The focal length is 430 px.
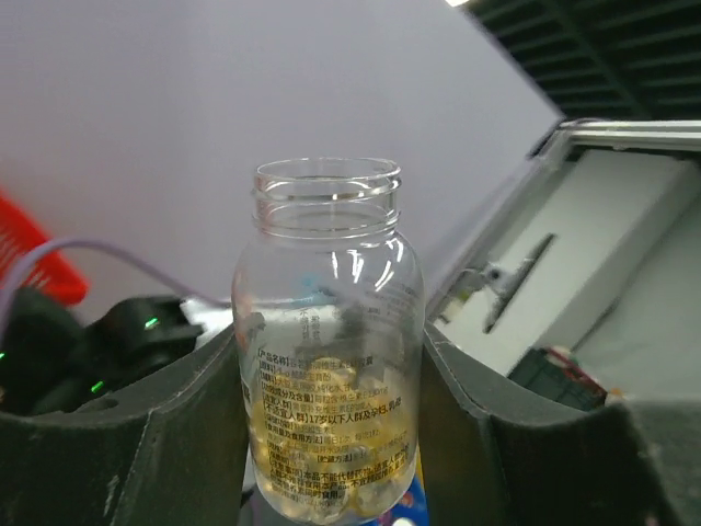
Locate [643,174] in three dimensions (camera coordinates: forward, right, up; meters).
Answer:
(2.824, 1.930, 0.621)

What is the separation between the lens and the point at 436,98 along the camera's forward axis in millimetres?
811

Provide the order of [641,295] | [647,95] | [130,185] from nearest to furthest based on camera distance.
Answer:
1. [130,185]
2. [647,95]
3. [641,295]

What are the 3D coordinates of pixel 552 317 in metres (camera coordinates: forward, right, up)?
(2.820, 1.315, -0.324)

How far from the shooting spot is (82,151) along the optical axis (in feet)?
2.390

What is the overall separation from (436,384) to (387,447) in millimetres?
26

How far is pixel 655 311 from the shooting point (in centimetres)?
253.1

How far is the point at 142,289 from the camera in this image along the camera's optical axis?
823 millimetres

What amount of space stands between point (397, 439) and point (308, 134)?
735 mm

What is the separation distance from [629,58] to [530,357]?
1863 mm

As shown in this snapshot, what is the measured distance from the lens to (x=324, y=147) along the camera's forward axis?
2.600 ft

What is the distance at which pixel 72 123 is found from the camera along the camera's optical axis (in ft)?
2.337

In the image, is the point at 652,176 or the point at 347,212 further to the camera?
the point at 652,176

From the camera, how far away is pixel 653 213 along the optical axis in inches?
105.12

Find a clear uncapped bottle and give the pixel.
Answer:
[326,329]

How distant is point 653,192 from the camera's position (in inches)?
106.60

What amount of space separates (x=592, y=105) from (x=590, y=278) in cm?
112.8

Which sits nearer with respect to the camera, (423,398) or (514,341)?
(423,398)
